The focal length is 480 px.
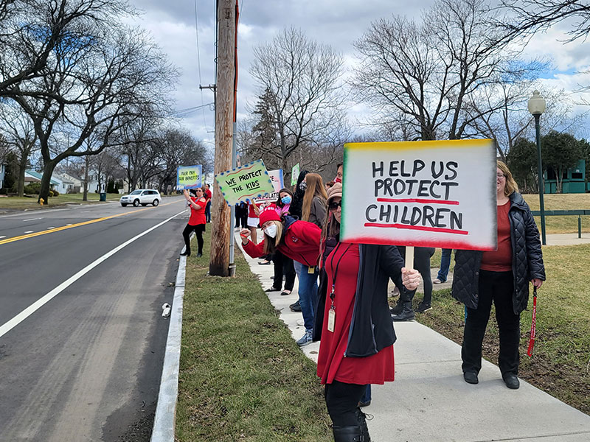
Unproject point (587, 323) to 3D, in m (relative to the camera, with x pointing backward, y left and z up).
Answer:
(-5.71, -3.50, -1.23)

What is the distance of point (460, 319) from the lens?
6.42m

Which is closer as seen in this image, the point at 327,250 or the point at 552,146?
the point at 327,250

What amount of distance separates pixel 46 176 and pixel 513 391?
145 feet

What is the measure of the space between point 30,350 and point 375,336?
14.0ft

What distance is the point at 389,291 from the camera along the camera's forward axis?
8109mm

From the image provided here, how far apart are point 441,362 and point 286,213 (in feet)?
12.6

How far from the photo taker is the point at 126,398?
4188 millimetres

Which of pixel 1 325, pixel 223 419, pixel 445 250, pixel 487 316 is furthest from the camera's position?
pixel 445 250

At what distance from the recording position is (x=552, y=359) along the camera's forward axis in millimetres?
4906

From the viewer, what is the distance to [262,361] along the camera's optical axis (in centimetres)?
474

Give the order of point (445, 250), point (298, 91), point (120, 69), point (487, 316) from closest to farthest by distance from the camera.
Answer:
1. point (487, 316)
2. point (445, 250)
3. point (298, 91)
4. point (120, 69)

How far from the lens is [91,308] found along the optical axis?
23.4ft

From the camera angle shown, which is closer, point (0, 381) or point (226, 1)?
point (0, 381)

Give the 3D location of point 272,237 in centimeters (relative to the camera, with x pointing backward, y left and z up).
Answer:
(-454, 21, -16)

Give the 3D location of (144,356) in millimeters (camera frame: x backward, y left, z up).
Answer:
(-5219, 1639, -1486)

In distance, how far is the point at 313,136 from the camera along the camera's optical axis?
31.5 meters

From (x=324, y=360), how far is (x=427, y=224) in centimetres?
105

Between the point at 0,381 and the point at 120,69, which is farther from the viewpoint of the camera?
the point at 120,69

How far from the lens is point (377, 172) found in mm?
2871

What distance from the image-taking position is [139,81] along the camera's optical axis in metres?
37.7

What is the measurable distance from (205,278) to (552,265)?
6.77m

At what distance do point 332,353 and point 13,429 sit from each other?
258cm
